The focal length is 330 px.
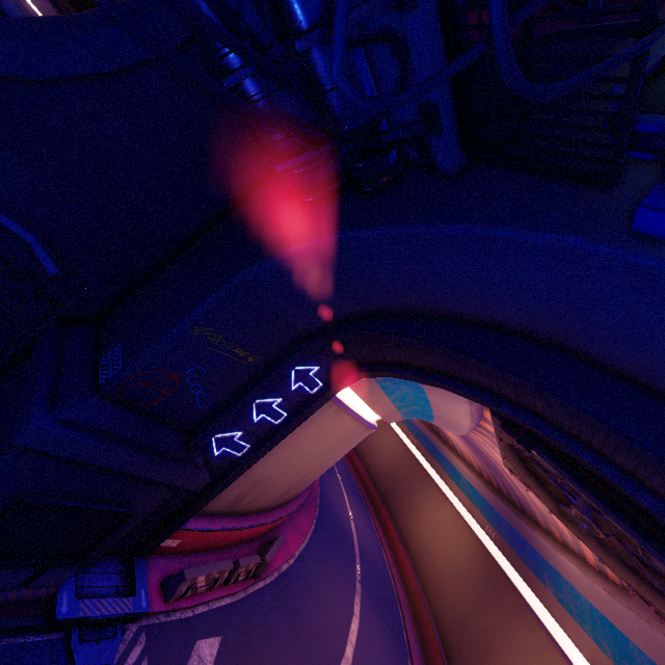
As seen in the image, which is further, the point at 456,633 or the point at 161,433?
the point at 456,633

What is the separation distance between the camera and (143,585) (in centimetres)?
951

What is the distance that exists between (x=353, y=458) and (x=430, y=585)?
19942mm

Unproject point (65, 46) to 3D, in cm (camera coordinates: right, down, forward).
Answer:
(-465, -499, 580)

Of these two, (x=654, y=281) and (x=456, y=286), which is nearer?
(x=654, y=281)

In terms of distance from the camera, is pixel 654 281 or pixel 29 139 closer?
pixel 654 281

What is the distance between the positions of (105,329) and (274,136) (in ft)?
20.0

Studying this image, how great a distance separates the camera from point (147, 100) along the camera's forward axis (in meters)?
6.93

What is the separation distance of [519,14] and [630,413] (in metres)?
5.26

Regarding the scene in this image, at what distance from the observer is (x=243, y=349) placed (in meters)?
7.96

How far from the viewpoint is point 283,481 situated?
1427 centimetres

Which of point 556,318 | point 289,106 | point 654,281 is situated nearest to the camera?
point 654,281

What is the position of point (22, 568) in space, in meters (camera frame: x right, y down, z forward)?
(-6.35, 4.84, 6.81)

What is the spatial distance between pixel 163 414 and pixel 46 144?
602cm

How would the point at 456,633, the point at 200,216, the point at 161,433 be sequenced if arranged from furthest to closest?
1. the point at 456,633
2. the point at 200,216
3. the point at 161,433

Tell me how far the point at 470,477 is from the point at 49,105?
35815 mm

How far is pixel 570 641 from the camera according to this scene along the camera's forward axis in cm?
1739

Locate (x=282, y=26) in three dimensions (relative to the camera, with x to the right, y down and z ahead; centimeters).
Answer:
(-73, -442, 480)

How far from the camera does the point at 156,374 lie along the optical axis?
7.18 m

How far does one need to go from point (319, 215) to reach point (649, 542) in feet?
28.0

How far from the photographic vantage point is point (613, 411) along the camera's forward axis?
16.2 feet

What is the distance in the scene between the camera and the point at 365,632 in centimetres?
1855

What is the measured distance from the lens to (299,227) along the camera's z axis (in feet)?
22.2
